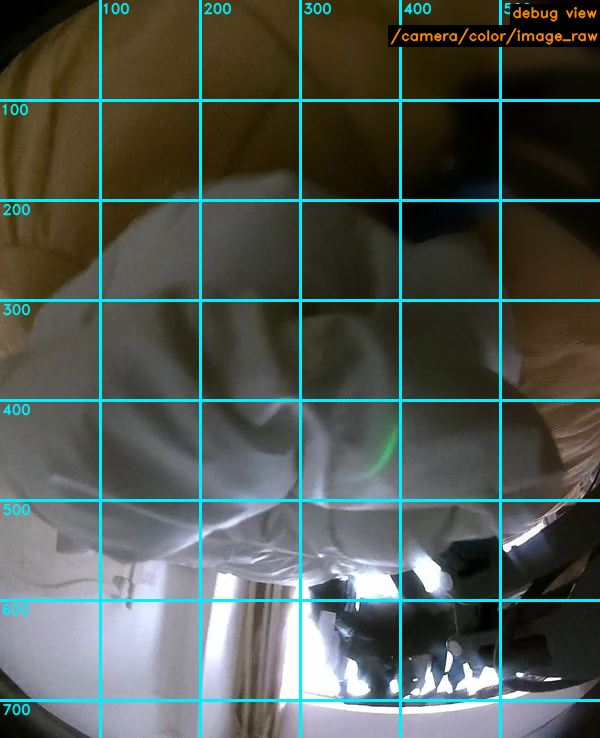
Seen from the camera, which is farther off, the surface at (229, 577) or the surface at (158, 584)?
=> The surface at (229, 577).
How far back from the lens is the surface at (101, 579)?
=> 1.09 m.
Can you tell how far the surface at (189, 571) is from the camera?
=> 1.72 m.
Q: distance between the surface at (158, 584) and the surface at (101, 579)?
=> 0.49 m.
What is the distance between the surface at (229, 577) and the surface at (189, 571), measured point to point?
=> 0.33 m.
